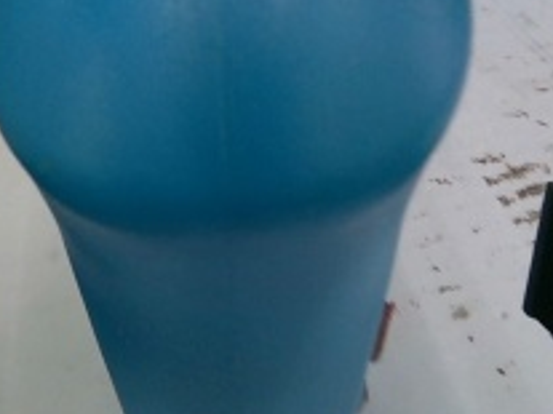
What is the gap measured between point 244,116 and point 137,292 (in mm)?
25

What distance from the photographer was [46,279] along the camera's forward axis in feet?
0.723

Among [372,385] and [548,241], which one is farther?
[372,385]

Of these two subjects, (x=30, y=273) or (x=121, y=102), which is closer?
(x=121, y=102)

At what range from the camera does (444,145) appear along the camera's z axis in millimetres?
273

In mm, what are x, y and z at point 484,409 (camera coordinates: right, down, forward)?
(64, 64, 197)

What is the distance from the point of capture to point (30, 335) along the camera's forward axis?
205mm

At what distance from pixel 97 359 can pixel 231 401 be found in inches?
5.41

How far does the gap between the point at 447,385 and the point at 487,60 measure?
185 millimetres

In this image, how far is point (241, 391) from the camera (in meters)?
0.076

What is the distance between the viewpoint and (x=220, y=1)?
4.4 centimetres

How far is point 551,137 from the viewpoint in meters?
0.278

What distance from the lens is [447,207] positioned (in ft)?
0.818

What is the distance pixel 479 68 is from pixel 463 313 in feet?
0.485

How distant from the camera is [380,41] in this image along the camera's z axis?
0.159 ft

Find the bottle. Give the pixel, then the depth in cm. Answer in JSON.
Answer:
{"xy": [223, 142], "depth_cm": 4.6}

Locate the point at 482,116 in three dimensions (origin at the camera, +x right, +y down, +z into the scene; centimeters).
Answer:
(9.6, -4.3, 28.6)

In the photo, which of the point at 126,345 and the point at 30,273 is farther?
the point at 30,273
